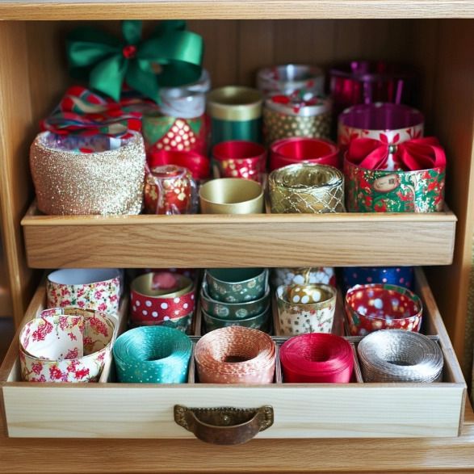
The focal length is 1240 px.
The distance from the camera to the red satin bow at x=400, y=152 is 45.6 in.
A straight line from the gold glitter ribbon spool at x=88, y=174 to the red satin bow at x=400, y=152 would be 11.5 in long.
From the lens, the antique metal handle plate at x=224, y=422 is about 40.7 in away.
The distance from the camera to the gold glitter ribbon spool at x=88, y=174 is 43.6 in.
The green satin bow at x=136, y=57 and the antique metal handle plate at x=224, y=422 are 16.1 in apart.
